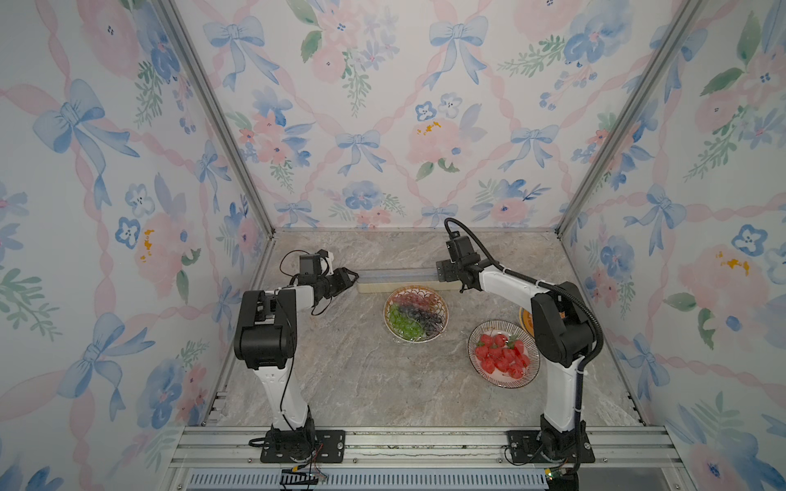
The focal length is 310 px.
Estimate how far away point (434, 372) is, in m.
0.880
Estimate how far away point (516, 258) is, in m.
1.151
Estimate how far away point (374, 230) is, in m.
1.256
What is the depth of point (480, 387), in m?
0.854
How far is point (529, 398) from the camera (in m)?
0.836
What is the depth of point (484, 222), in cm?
124.8
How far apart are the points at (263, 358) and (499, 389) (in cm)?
62.4
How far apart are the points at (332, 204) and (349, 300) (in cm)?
39.1
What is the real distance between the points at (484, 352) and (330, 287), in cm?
48.3
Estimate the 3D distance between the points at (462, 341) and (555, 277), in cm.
43.5
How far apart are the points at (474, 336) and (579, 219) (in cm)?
65.5
